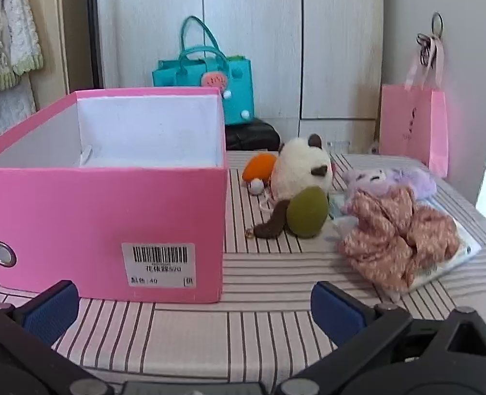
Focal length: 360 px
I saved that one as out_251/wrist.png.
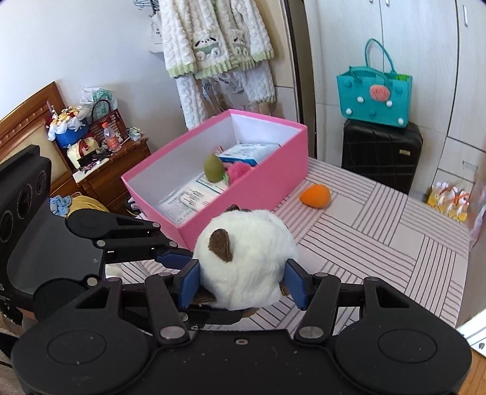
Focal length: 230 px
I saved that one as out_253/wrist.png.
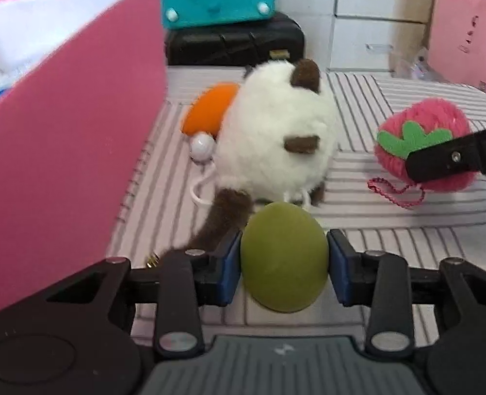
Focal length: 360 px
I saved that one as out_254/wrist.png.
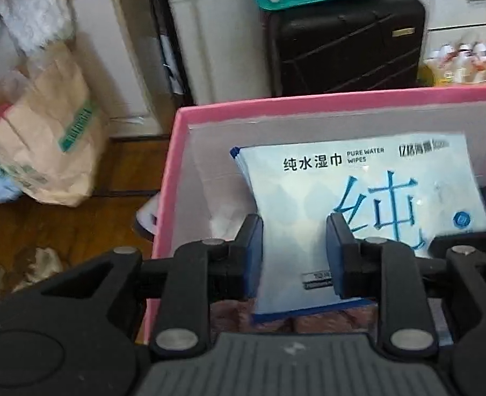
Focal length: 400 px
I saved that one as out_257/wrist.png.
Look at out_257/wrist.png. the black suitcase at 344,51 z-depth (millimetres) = 777
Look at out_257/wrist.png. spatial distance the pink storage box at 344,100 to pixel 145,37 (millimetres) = 1106
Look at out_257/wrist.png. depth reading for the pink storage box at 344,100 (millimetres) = 205
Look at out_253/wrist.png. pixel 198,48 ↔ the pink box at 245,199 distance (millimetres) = 927
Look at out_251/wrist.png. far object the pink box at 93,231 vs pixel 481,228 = pixel 481,228
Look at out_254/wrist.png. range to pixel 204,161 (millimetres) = 243
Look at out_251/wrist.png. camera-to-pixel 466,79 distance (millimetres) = 840
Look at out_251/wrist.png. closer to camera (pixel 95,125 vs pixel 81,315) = pixel 81,315
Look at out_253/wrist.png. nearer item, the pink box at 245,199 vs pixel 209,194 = pink box at 245,199
